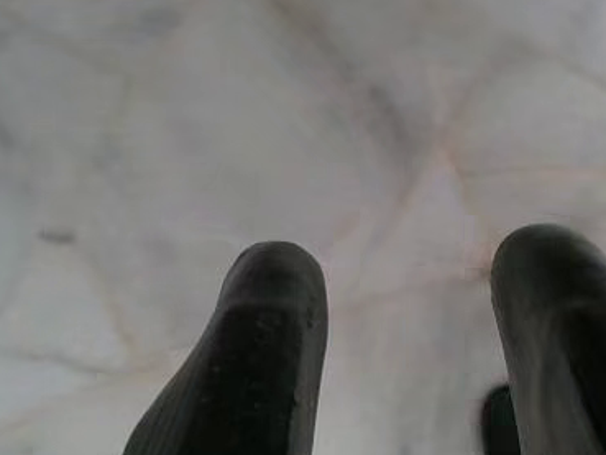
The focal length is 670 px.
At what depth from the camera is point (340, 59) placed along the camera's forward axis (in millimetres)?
721

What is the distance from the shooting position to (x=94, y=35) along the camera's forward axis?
835 millimetres

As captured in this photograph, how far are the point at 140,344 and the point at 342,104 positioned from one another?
326 millimetres

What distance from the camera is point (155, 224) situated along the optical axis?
2.369ft

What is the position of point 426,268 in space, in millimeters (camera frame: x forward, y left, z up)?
(669, -126, -43)

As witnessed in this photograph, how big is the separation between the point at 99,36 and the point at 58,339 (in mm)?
363

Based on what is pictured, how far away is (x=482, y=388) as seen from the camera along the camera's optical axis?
64.3 cm

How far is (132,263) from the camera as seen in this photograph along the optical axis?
71.8 centimetres

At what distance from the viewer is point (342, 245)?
68.6 cm

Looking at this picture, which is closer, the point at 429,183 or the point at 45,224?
the point at 429,183

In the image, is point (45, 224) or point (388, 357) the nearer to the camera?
point (388, 357)

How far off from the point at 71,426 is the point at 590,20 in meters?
0.685

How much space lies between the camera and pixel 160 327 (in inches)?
27.57

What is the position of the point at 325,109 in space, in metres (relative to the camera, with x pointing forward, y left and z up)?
(0.713, -0.026, 0.124)

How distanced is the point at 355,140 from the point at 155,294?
0.861ft

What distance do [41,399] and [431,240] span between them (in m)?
0.434

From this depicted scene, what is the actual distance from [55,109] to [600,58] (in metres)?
0.616

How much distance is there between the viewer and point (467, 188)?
675 millimetres

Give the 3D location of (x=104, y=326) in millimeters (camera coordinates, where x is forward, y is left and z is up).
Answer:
(711, 204, -103)

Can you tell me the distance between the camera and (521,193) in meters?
0.665
